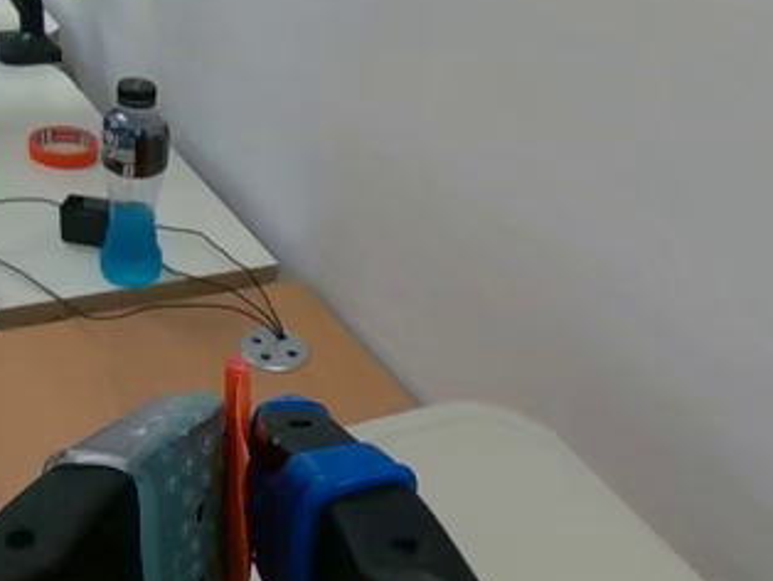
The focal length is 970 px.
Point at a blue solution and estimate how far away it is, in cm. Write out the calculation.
Location: (131, 254)
Endpoints: (131, 203), (131, 286)
Span in the image = 286 − 203 = 83 px
Physical span ≈ 9.2 cm
Distance from the camera = focal length × physical span ÷ span in the image = 970 × 9.2 ÷ 83 = 107.5 cm
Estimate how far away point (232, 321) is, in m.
1.063
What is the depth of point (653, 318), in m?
0.723
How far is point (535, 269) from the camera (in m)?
0.818
